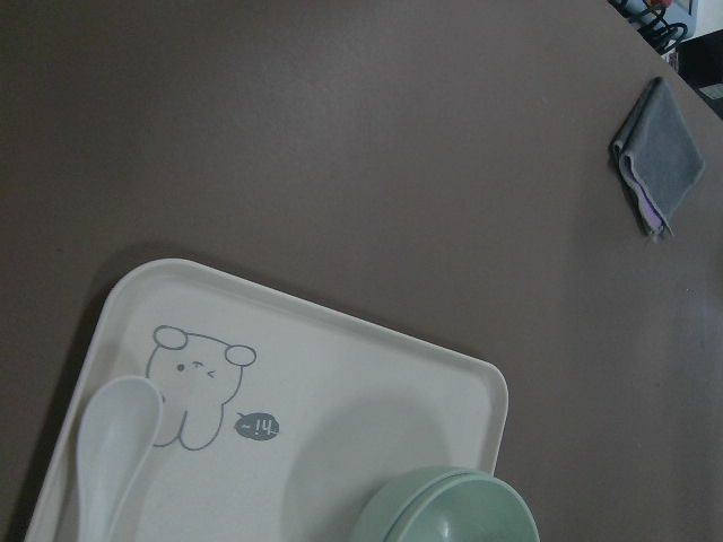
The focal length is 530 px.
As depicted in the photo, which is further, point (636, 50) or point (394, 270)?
point (636, 50)

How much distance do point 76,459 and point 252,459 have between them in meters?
0.096

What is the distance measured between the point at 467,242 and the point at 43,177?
0.282m

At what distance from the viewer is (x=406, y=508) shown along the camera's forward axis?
0.302 m

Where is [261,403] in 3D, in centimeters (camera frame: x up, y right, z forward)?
(-7.7, -6.0, 31.2)

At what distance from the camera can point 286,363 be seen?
1.052ft

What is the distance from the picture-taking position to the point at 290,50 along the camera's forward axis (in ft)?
1.048

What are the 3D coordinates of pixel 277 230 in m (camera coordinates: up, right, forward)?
(0.026, -0.051, 0.317)

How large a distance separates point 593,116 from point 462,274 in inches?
8.86

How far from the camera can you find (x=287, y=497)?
1.062ft

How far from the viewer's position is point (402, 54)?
367 mm

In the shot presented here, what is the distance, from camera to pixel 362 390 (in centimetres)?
35.3

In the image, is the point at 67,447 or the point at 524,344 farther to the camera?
the point at 524,344

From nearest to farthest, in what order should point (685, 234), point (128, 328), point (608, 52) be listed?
point (128, 328)
point (608, 52)
point (685, 234)

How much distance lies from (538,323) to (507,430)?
95 millimetres

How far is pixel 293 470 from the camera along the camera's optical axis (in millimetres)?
325

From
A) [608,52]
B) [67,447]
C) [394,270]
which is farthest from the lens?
[608,52]

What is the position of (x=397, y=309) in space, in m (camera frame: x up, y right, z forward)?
(-0.025, 0.025, 0.370)

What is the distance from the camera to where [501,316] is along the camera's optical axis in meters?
0.431

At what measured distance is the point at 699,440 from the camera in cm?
63.5

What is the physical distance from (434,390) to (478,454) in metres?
0.074

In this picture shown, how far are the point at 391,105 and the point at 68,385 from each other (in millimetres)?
260
